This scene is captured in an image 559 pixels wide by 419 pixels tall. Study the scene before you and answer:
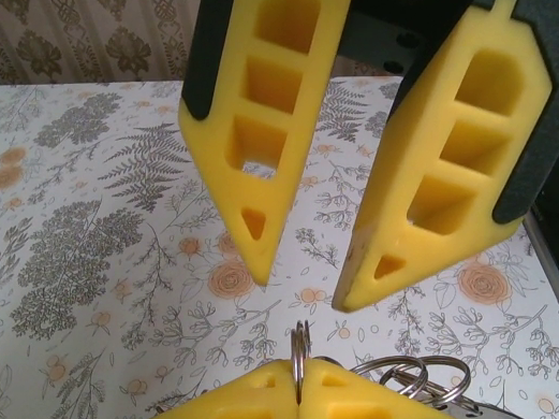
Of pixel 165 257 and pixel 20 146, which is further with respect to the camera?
pixel 20 146

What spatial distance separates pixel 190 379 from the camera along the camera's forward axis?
11.23 inches

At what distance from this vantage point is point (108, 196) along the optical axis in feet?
1.424

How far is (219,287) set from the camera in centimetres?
34.1

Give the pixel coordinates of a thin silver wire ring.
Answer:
(298, 347)

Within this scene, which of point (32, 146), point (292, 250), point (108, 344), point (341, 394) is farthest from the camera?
point (32, 146)

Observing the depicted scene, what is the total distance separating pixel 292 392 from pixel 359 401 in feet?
0.040

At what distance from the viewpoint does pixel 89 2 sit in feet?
1.953

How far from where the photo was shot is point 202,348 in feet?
0.992

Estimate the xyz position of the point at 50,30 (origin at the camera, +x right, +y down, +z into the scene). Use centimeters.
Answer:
(-33.6, -26.2, 62.9)

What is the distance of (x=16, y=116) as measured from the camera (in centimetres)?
56.4

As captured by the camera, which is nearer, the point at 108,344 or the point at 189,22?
the point at 108,344

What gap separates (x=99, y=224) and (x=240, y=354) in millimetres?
202

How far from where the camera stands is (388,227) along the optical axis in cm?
8.1

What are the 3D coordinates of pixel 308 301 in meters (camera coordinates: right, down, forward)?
(0.023, 0.072, 0.325)

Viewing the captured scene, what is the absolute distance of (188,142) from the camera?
8.2cm

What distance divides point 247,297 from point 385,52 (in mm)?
245

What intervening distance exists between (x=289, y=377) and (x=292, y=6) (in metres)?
0.071
